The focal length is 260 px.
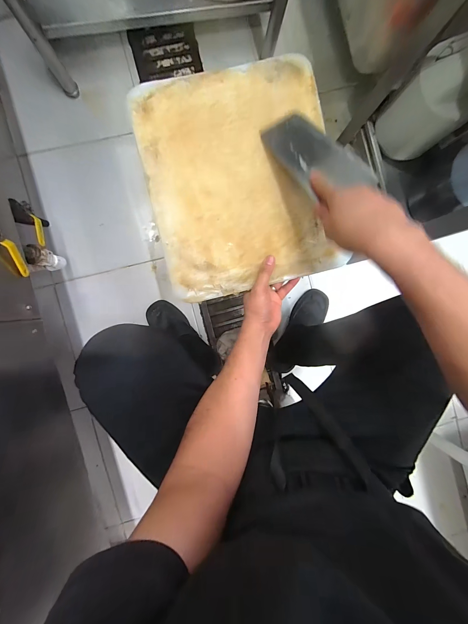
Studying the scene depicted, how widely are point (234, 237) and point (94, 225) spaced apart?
0.561 meters

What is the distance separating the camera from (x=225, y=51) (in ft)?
2.689

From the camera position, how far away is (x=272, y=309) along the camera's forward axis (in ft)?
1.550

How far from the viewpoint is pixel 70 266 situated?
79.6 cm

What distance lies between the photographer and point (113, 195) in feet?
2.638

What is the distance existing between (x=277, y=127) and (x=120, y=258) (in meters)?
0.618

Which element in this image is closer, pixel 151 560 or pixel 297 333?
pixel 151 560

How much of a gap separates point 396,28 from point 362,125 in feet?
0.567

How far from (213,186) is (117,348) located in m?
0.326

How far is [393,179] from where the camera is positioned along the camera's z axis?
24.30 inches

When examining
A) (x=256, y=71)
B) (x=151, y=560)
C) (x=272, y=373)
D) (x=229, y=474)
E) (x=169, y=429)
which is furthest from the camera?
(x=272, y=373)

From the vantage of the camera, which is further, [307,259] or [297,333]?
[297,333]

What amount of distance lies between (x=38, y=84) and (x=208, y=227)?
29.92 inches

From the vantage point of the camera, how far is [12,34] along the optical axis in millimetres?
724

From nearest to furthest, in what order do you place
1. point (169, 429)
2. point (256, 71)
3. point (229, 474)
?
point (229, 474) → point (169, 429) → point (256, 71)

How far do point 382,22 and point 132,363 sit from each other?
879 mm

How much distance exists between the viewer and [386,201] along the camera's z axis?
299 millimetres

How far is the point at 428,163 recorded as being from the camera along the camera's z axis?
0.680 m

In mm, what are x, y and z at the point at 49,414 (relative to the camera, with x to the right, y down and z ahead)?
(-290, 161, 405)

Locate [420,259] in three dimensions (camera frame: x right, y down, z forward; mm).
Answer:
(187, -52, 257)

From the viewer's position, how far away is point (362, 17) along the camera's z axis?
0.587m

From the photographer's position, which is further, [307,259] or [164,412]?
[307,259]

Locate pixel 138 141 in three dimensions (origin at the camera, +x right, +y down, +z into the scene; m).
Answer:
(-0.167, -0.299, 0.452)
